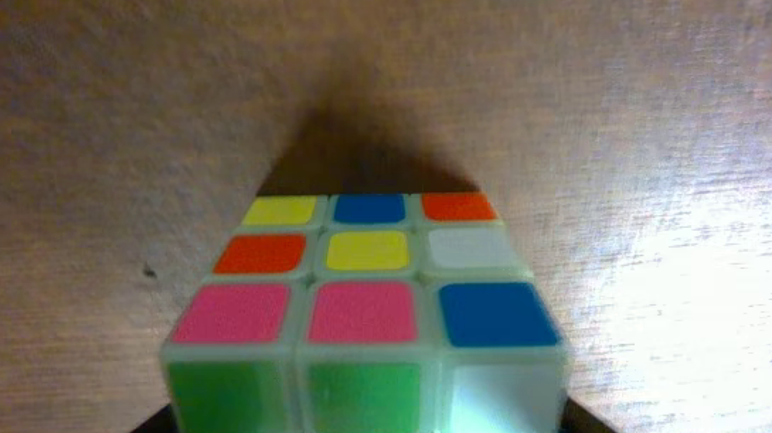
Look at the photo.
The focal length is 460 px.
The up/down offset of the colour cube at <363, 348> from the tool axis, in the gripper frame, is 3.1 cm up.
